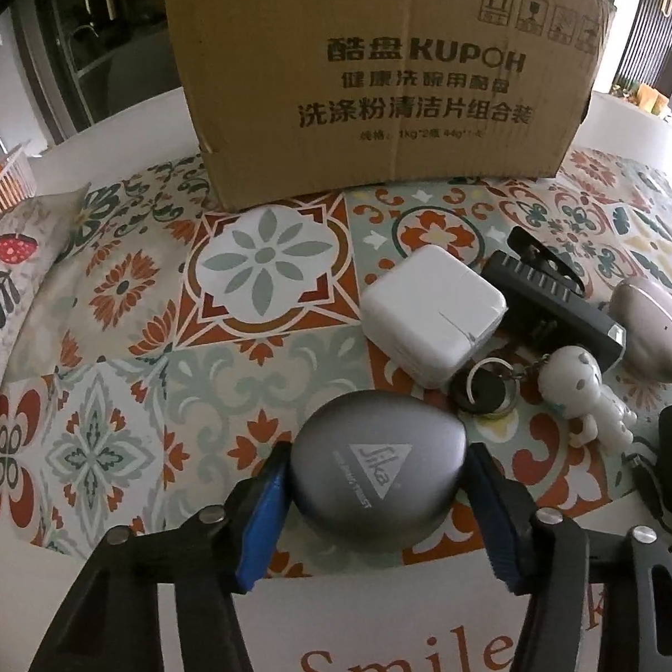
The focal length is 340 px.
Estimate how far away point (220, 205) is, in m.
0.17
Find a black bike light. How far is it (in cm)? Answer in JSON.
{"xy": [552, 302], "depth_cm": 12.6}
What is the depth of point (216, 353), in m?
0.14
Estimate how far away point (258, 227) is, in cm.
17.6
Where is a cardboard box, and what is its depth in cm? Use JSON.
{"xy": [384, 84], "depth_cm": 12.6}
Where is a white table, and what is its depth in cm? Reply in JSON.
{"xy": [399, 649], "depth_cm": 9.3}
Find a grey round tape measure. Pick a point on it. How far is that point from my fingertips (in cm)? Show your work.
Where the fingertips would meet: pixel (379, 453), depth ~ 13.1 cm
Grey round tape measure: pixel (379, 478), depth ~ 9.6 cm
Ahead = object depth - fingertip depth = 9.6 - 13.1 = -3.5 cm
Right of the fingertips ~ 0.0 cm
Down from the fingertips ~ -0.1 cm
Straight-line distance = sqrt(ahead**2 + right**2 + down**2) = sqrt((-3.5)**2 + 0.0**2 + (-0.1)**2) = 3.5 cm
